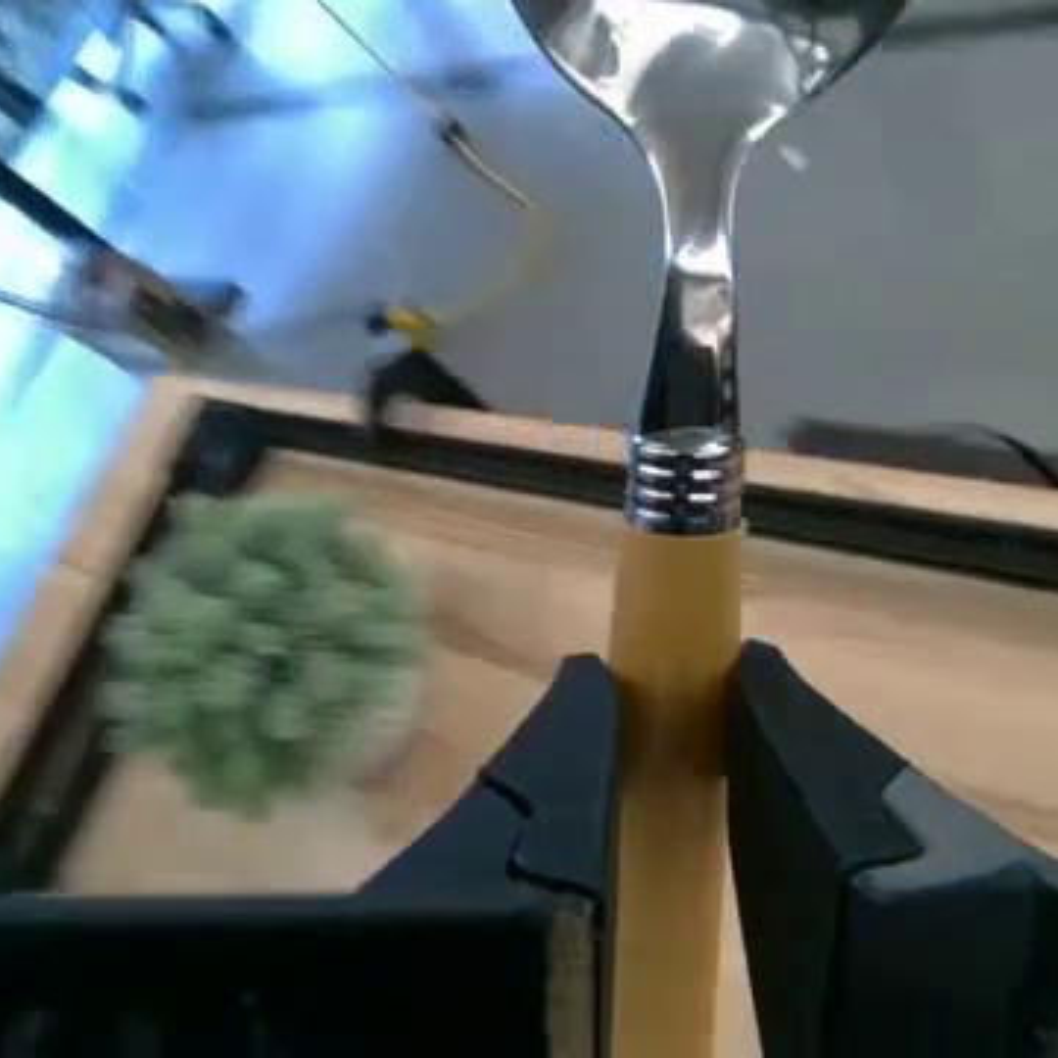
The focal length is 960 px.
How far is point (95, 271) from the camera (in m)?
2.20
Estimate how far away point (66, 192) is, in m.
2.83
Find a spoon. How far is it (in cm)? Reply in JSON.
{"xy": [700, 69], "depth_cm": 9.8}
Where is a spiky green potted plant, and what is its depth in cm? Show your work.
Location: (263, 645)
Endpoints: (263, 498), (263, 812)
Apparent span = 812 - 498 = 314 px
Real span ≈ 14.4 cm
Depth = focal length × real span / apparent span = 960 × 14.4 / 314 = 44.0 cm
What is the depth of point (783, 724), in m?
0.09
